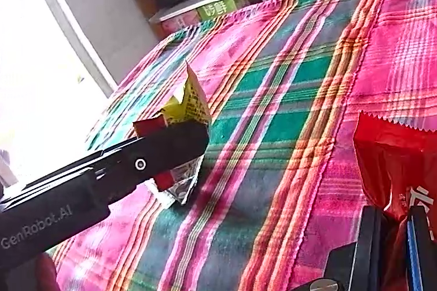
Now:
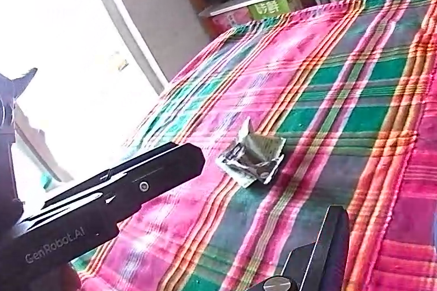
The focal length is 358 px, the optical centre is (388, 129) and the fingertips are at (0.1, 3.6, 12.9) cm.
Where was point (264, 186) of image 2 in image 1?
[183, 206]
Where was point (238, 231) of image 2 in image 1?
[162, 255]
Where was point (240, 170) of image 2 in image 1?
[164, 189]
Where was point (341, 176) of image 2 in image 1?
[257, 193]
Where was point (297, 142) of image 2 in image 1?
[217, 156]
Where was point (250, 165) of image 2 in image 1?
[173, 183]
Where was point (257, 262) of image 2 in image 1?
[178, 289]
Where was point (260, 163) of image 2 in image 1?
[180, 181]
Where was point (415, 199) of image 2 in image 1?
[330, 218]
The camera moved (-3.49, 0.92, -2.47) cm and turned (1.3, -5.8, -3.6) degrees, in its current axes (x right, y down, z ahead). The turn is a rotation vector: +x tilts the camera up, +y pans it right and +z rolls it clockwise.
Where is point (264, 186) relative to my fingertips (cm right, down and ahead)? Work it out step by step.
Match in image 1: (183, 206)
Lens distortion: too large to triangulate
Estimated depth ≈ 28.2 cm
Right of the camera ≈ -10.4 cm
Down from the camera ≈ 4.7 cm
From the fingertips = (right, down, depth) - fingertips = (-10.4, 4.7, 28.2) - (0.1, 3.6, 12.9) = (-10.5, 1.1, 15.3) cm
Would the fingertips close on that exact spot? no
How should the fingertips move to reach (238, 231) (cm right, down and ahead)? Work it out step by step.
Match in image 1: (162, 255)
Lens distortion: too large to triangulate
Estimated depth ≈ 25.2 cm
Right of the camera ≈ -11.7 cm
Down from the camera ≈ 7.9 cm
From the fingertips = (right, down, depth) - fingertips = (-11.7, 7.9, 25.2) - (0.1, 3.6, 12.9) = (-11.8, 4.3, 12.3) cm
Would the fingertips close on that exact spot? no
